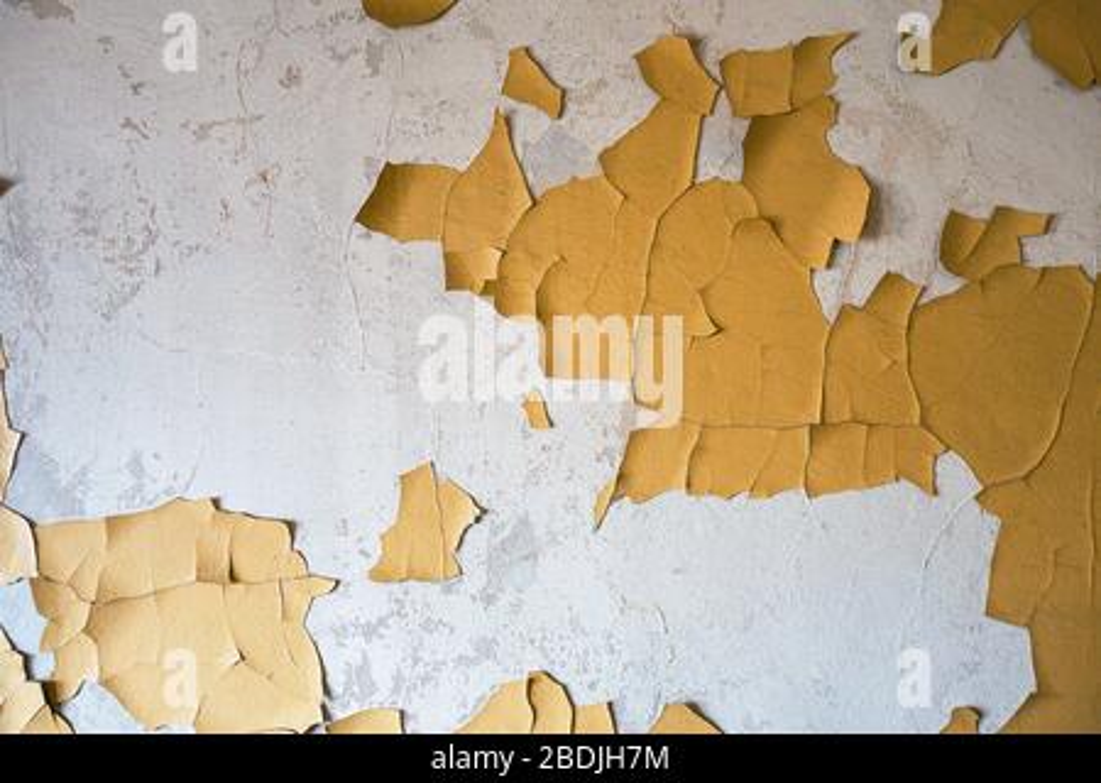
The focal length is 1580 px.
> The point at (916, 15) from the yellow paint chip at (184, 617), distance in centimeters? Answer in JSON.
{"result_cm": 63.4}
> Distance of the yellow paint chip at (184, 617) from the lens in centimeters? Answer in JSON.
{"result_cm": 107.5}
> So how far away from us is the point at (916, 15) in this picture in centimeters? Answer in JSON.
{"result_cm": 104.5}
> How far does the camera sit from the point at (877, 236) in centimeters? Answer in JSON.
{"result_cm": 104.5}
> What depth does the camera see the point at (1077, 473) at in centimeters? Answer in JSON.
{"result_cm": 103.7}
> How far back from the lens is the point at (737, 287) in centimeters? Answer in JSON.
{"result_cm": 105.3}
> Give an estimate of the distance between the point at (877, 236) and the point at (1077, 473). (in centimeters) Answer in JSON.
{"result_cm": 20.3}
